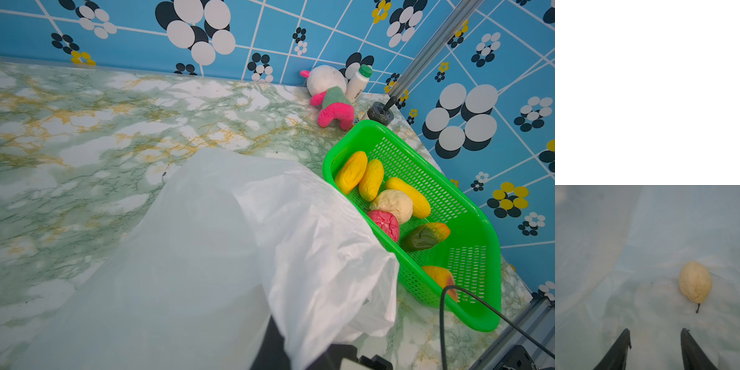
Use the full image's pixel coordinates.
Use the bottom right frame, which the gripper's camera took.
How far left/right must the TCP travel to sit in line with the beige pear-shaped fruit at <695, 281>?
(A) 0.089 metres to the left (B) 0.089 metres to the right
B

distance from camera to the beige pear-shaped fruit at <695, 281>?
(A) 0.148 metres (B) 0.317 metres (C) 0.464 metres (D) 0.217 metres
D

